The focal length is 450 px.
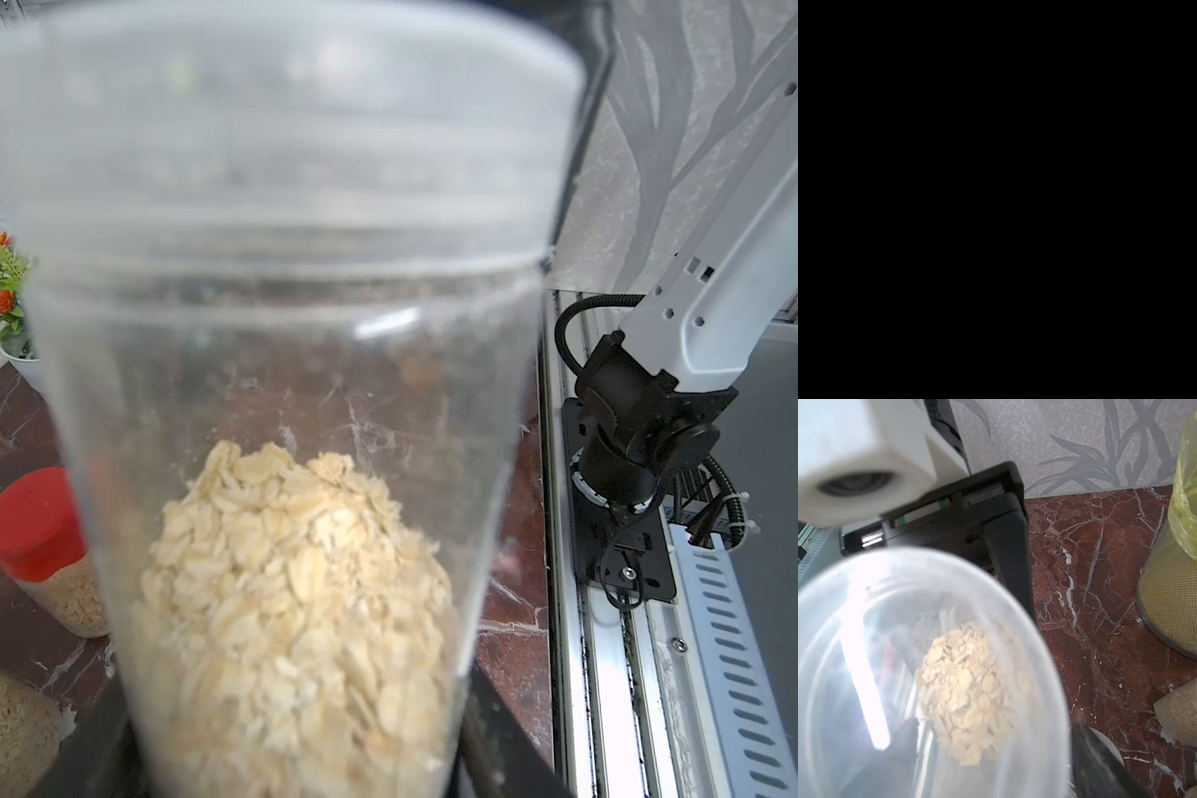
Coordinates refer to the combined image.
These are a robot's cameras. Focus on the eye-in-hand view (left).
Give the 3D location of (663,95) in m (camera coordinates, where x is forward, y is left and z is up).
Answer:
(0.544, -0.275, 0.307)

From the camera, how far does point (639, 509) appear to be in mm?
443

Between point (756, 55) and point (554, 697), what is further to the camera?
point (756, 55)

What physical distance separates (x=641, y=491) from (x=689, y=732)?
0.528 ft

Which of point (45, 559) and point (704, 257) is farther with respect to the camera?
point (704, 257)

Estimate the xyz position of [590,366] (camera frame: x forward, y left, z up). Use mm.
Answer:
(393, -146, 24)

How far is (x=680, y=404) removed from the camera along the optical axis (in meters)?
0.348

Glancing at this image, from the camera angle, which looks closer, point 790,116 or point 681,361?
point 790,116

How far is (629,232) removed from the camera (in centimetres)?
64.3

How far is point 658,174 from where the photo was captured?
0.596 metres

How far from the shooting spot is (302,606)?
0.196ft

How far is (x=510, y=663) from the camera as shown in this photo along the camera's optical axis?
1.185 ft

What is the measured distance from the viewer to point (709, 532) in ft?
1.489

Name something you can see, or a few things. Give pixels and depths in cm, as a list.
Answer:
- tilted jar (287, 414): 6.2 cm

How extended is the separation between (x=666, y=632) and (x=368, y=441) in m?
0.415

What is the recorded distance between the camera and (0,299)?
374 millimetres

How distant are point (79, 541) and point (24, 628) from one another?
151mm

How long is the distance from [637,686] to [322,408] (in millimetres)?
405
